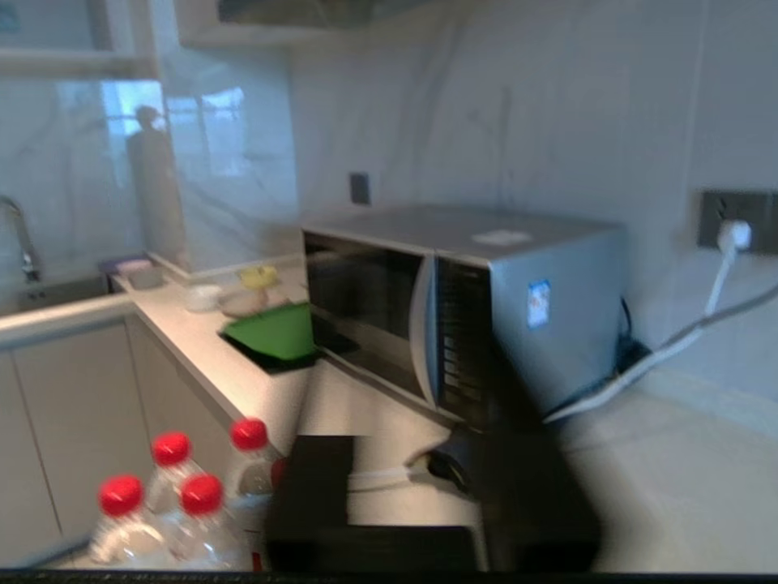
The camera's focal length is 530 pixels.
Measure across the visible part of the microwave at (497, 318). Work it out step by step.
Real size ≈ 52.9 cm
Edge pixels: (310, 300), (620, 330)
Apparent size = sqrt((620 - 310)^2 + (330 - 300)^2) = 311 px
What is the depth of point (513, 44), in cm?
92.0
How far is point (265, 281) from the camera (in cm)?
145.4
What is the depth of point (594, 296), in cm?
78.9
